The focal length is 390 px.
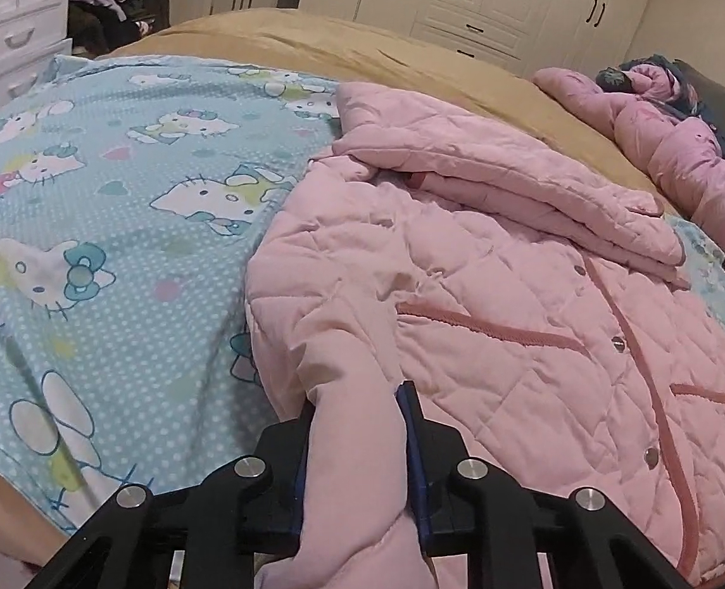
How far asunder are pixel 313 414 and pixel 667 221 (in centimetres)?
97.7

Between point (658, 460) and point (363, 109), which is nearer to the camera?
point (658, 460)

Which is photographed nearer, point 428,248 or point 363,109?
point 428,248

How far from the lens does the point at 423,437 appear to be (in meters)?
0.090

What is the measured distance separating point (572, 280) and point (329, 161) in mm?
248

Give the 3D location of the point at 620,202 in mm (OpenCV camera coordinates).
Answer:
(352, -127, 439)

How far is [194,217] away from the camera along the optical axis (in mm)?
278

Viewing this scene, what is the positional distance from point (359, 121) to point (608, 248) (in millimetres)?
311

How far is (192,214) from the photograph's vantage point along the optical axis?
0.919 feet

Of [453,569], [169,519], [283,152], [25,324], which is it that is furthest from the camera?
[283,152]

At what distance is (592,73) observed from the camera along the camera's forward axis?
2.251 m

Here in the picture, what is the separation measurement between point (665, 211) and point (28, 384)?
1180 millimetres

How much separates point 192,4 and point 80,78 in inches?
118.58

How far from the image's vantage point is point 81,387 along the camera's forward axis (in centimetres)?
15.8

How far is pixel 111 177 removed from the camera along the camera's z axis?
0.946ft

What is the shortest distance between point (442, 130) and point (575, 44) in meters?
2.844

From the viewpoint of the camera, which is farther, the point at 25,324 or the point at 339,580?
the point at 25,324

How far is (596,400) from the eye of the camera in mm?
205

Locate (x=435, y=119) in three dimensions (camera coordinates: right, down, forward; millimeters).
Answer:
(81, -196, 401)

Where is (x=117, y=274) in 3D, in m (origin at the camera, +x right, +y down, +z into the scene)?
(-0.157, -0.014, 0.215)

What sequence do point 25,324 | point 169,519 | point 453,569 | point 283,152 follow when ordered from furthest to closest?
point 283,152, point 25,324, point 453,569, point 169,519

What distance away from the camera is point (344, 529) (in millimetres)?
68

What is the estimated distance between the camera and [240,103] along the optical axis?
0.463 meters
